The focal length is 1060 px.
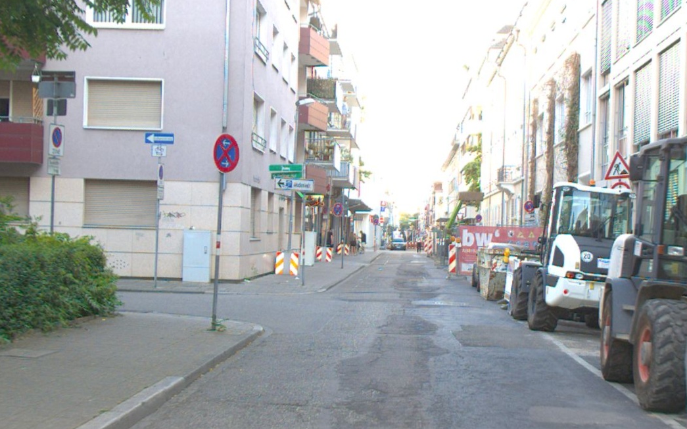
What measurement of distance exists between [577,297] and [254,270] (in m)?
16.7

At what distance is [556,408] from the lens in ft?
30.0

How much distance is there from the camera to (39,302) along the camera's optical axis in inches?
569

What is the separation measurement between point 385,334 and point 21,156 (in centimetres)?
1794

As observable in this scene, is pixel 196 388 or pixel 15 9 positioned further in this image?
pixel 15 9

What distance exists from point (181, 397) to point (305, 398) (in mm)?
1205

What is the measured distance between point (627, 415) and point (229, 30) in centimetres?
2356

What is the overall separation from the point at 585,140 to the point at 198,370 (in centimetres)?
3154

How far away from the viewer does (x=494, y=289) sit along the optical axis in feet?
87.8

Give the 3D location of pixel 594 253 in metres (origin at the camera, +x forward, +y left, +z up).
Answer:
(17.47, -4.16, -0.61)

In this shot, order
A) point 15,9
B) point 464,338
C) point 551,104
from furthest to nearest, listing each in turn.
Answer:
point 551,104 > point 464,338 > point 15,9

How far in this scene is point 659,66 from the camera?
2917 cm

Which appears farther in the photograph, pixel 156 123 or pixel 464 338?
pixel 156 123

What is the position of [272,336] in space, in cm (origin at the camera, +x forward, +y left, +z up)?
(1557, 104, -170)

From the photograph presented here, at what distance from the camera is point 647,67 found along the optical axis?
100 feet

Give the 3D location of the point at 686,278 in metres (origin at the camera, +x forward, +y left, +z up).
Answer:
(10.67, -3.47, -0.62)

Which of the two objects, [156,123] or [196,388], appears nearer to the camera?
[196,388]

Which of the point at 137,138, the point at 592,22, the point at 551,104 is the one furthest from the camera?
the point at 551,104

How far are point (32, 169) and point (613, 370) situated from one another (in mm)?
22779

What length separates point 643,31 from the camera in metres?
30.7

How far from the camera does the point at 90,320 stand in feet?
51.6

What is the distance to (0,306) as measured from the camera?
13124mm

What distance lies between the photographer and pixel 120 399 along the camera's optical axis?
8986 mm
